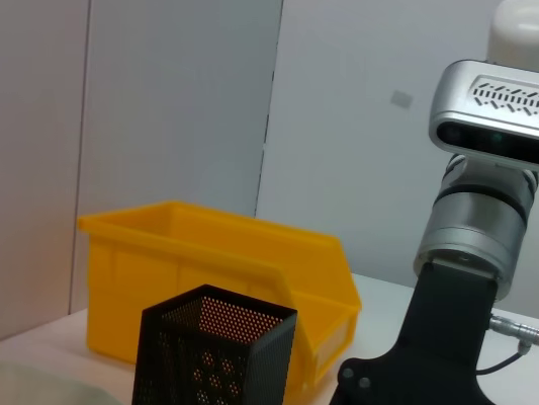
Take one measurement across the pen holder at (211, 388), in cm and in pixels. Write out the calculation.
Actual span ≈ 9.6 cm
Edge pixels: (134, 375), (283, 395)
Span in pixels = √((283 − 134)² + (395 − 375)²) = 150 px
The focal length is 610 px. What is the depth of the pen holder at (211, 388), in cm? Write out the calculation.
Distance from the camera = focal length × actual span ÷ span in pixels = 610 × 9.6 ÷ 150 = 39.0 cm
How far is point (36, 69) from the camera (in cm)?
52.2
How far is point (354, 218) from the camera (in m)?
0.984
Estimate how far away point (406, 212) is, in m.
0.974
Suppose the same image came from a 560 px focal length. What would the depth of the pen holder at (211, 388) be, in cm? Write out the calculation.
Distance from the camera = focal length × actual span ÷ span in pixels = 560 × 9.6 ÷ 150 = 35.8 cm
